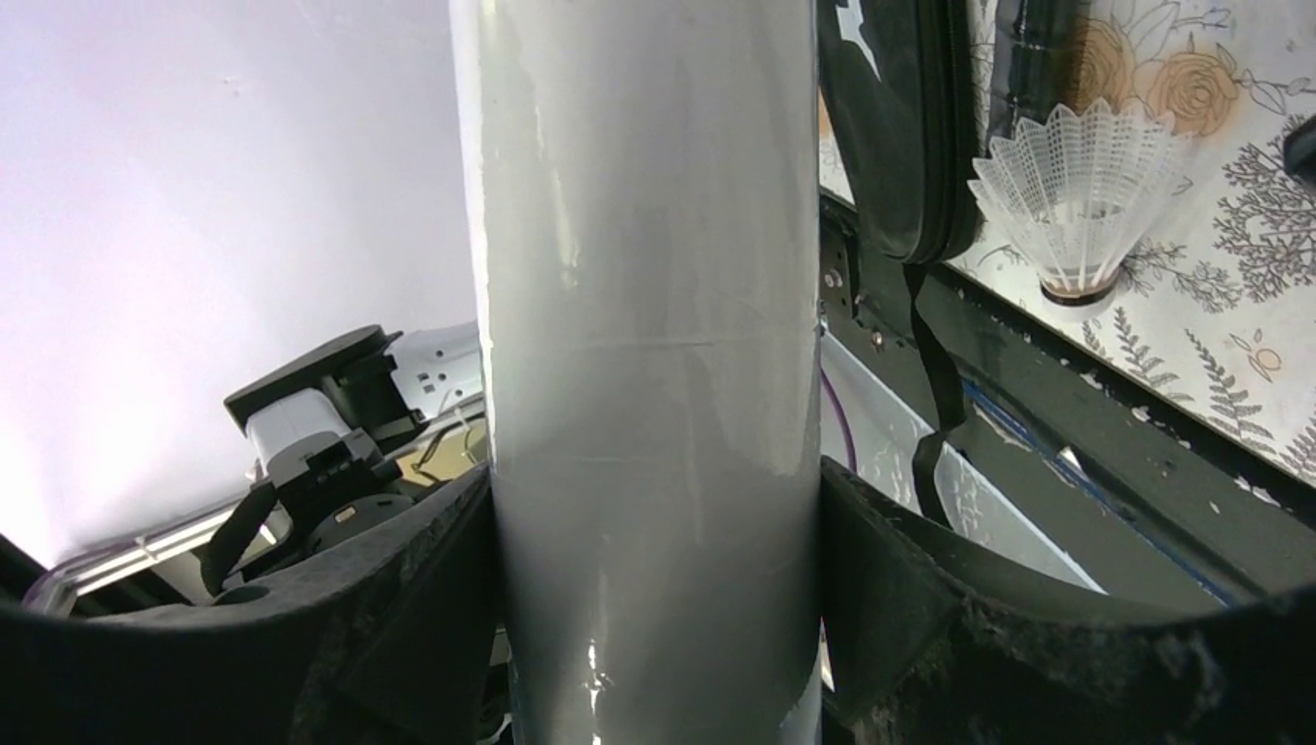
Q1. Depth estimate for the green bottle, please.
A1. I can't find the green bottle in this picture.

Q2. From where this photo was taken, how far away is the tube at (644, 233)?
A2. The depth of the tube at (644, 233) is 9.0cm.

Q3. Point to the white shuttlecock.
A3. (1079, 194)

